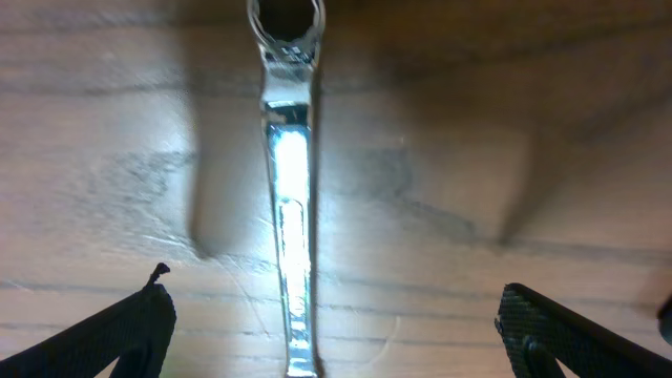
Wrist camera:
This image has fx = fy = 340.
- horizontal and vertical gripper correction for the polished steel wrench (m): left by 0.009 and up by 0.067
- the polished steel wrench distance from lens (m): 0.076
